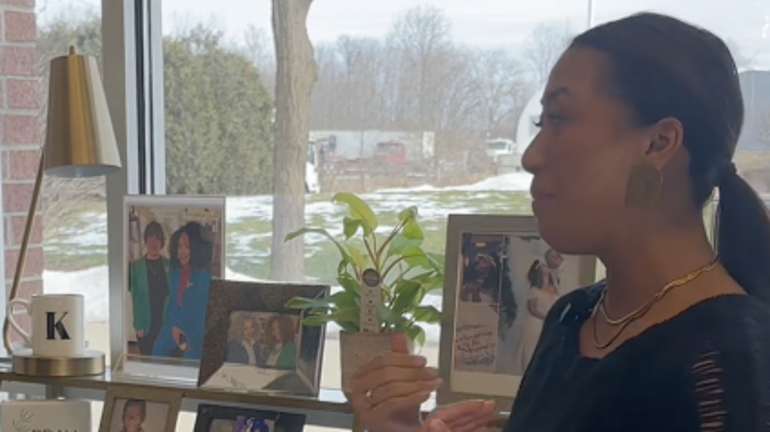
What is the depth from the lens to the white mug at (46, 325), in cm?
262.7
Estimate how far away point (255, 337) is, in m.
2.45
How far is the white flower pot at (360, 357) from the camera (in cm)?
218.4
